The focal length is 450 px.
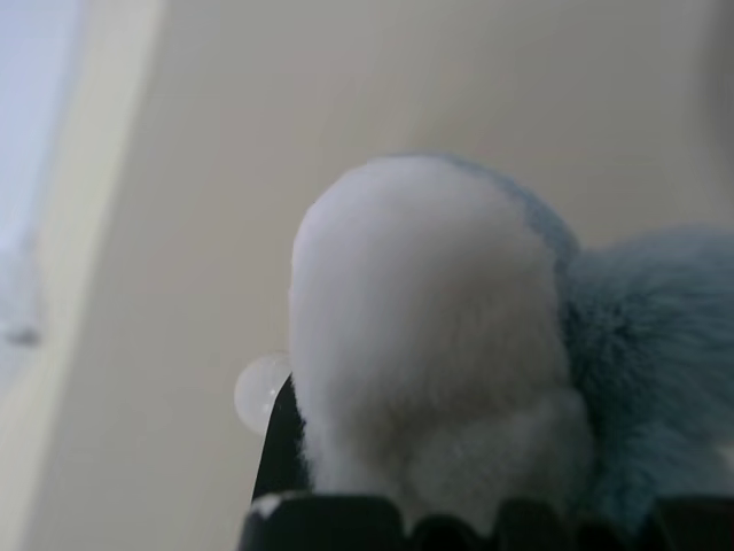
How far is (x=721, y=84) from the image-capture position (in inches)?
4.58

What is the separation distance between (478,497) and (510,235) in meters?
0.06

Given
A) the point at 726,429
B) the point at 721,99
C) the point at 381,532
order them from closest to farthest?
the point at 381,532, the point at 726,429, the point at 721,99

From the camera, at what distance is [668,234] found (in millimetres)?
95

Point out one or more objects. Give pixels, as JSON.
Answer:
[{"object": "fluffy white-and-blue-grey pompom", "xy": [424, 333]}]

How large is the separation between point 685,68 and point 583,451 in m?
0.11

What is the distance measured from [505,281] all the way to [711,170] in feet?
0.22

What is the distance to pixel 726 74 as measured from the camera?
0.12 meters

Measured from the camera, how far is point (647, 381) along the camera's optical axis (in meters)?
0.09

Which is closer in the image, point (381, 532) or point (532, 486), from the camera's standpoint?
point (381, 532)

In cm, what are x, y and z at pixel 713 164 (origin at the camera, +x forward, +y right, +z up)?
(11.4, 8.9, 2.9)

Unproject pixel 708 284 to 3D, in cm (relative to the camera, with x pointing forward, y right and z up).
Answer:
(8.4, 6.4, -0.1)

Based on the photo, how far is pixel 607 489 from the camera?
0.09 metres

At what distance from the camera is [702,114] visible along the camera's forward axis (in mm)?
118

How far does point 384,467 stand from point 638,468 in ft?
0.15

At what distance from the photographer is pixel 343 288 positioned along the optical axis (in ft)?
0.32

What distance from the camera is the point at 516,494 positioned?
0.09m

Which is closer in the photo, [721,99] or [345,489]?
[345,489]
